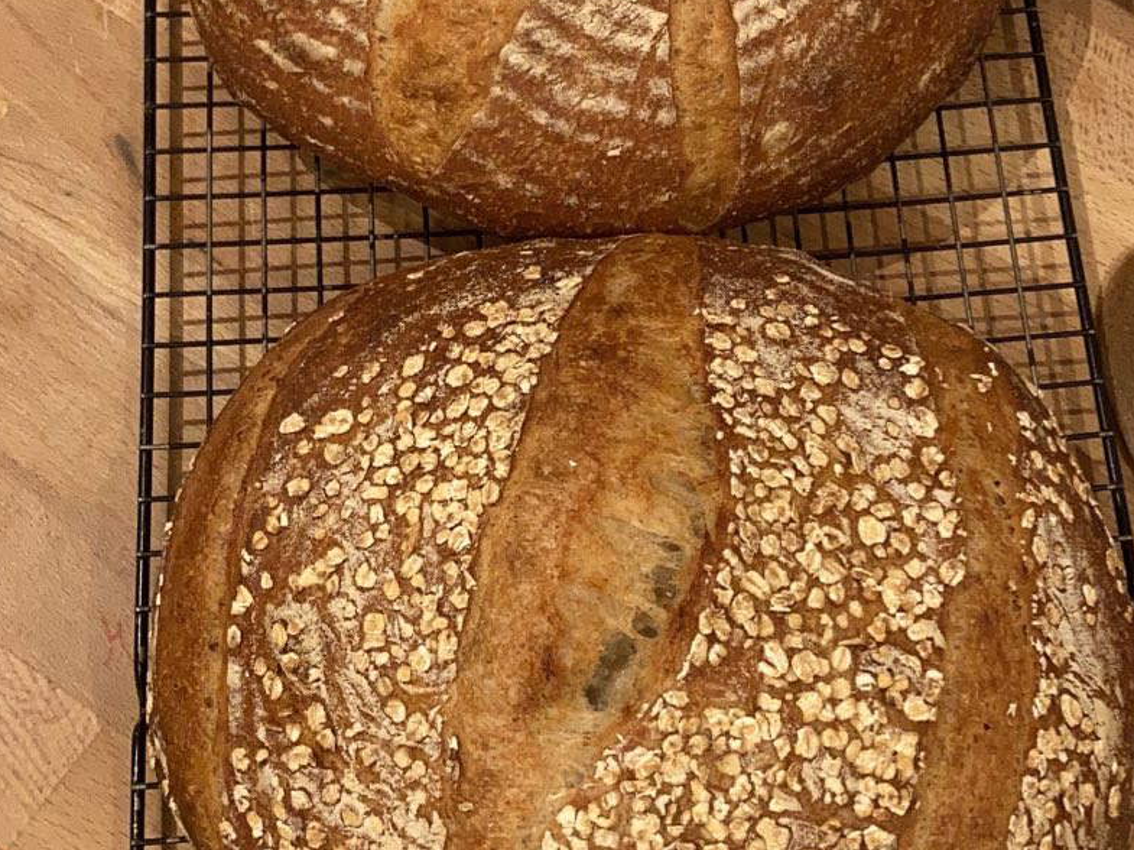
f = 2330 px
The distance of the round sourdough loaf at pixel (646,688) from the black wire cooling rack at pixel (338,233) is about eight inches.
Checking the black wire cooling rack at pixel (338,233) against the round sourdough loaf at pixel (646,688), the one with less depth is the round sourdough loaf.
Measured from the camera, the surface at (1130,48) sits behind the surface at (790,445) by six inches.
In camera coordinates, the surface at (909,444) has a depth of twenty-three inches.
The surface at (341,385) appears at a camera distance of twenty-four inches.
Between the surface at (1130,48) and the surface at (790,445), the distance is eight inches.
The distance of the surface at (341,385) from the surface at (909,444) is about six inches.
